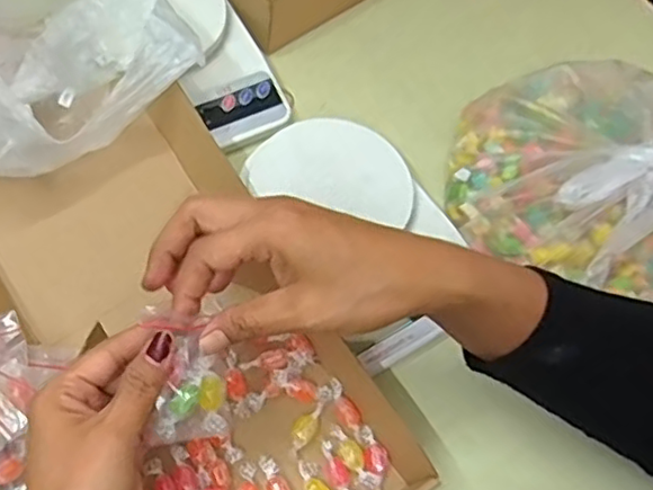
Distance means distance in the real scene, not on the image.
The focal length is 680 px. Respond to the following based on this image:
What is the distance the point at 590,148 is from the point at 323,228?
0.828 feet

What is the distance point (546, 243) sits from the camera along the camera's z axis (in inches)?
19.14

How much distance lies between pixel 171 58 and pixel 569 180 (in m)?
0.270

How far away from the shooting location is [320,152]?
0.496 m

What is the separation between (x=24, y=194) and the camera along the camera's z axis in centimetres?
47.2

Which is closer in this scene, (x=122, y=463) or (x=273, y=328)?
(x=122, y=463)

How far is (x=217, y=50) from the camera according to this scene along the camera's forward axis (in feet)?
1.769

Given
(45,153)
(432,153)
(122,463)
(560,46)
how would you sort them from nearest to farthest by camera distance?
(122,463) < (45,153) < (432,153) < (560,46)

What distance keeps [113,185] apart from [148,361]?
8.21 inches

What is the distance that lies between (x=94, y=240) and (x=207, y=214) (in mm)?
166

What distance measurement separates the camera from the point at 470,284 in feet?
1.094

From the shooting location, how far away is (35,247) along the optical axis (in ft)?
1.507

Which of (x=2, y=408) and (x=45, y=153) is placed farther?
(x=45, y=153)

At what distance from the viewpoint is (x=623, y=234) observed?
18.49 inches

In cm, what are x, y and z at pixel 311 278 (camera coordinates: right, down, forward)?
(-0.8, 1.6, 32.2)

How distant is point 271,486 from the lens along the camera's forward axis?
409mm

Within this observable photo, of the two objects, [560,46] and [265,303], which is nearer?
[265,303]

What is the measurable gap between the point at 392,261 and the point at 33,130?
10.10 inches

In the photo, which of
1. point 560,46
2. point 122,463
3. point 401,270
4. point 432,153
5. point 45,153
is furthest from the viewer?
point 560,46

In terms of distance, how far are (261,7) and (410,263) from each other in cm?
29.7

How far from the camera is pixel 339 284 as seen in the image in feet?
1.050

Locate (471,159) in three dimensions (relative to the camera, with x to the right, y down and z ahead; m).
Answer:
(0.099, -0.059, 0.520)

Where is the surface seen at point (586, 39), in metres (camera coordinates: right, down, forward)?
(0.207, -0.164, 0.626)
